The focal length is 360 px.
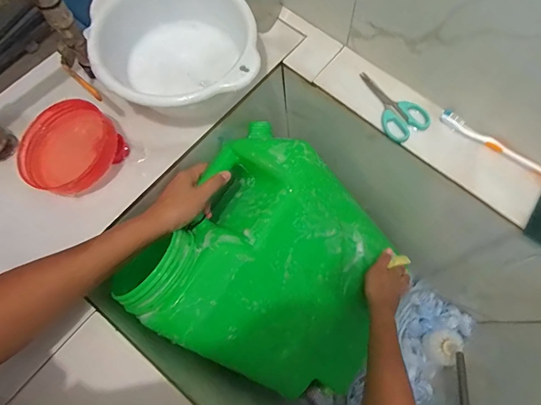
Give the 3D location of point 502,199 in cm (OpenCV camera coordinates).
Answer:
(30.4, -0.3, 44.4)

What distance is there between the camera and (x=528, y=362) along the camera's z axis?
0.537 meters

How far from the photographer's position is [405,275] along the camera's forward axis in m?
0.624

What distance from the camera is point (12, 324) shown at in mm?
354

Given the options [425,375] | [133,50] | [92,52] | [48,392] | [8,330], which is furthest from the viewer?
[425,375]

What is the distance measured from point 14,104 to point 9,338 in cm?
35.4

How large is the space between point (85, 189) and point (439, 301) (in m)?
0.726

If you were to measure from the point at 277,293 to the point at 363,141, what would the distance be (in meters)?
0.310

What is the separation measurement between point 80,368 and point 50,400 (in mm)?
43

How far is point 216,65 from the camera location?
527 millimetres

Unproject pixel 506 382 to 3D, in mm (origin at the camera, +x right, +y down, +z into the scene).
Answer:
(388, 296, 557)

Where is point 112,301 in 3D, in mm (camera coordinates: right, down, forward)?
(-193, 123, 460)

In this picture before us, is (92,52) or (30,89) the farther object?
(30,89)

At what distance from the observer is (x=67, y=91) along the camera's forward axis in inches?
21.60

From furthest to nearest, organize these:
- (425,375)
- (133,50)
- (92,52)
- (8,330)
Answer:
(425,375), (133,50), (92,52), (8,330)

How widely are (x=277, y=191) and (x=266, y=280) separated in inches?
4.75

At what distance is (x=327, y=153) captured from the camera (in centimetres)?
66.6

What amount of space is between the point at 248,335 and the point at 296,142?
268 millimetres

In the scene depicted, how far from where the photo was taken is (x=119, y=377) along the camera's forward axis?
41.8 cm

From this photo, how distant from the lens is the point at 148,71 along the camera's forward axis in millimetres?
508

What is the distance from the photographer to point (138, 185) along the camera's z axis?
0.480 m

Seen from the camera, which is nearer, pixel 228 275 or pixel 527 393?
pixel 228 275

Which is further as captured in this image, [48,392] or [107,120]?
[107,120]
